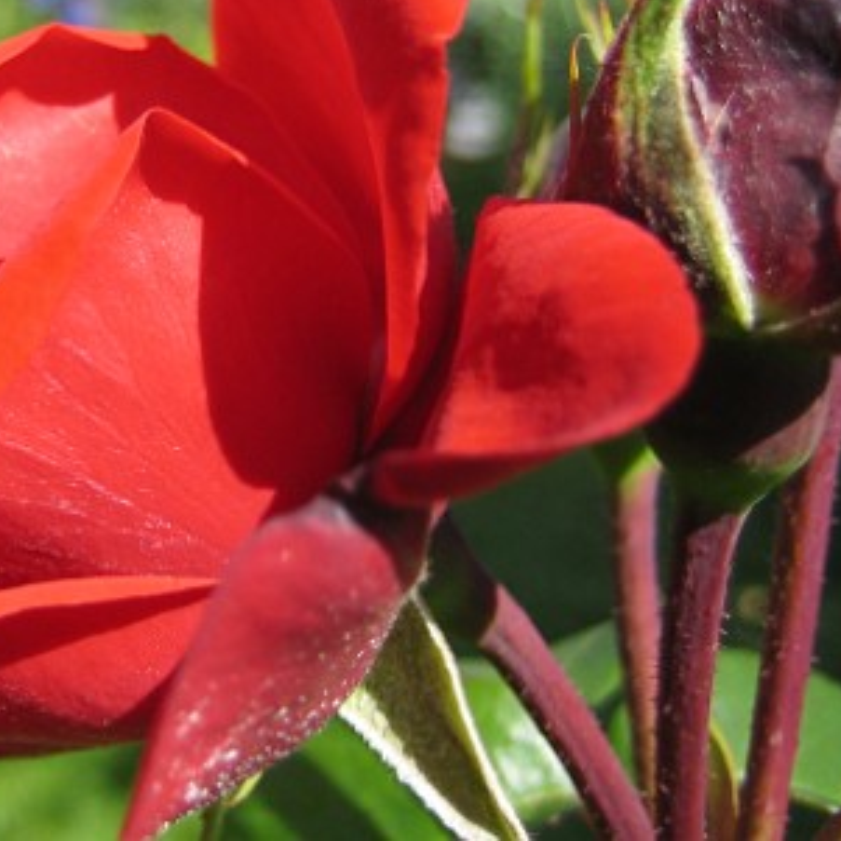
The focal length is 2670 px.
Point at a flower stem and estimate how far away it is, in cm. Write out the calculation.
Location: (638, 604)
Opposite edges: (635, 456), (649, 800)
Span in pixels = √((649 − 635)² + (800 − 456)²) = 344 px
Physical span ≈ 2.9 cm
Distance = focal length × physical span ÷ span in pixels = 2670 × 2.9 ÷ 344 = 22.5 cm
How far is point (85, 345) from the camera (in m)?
0.18
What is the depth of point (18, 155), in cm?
20.0
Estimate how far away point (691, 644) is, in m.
0.20
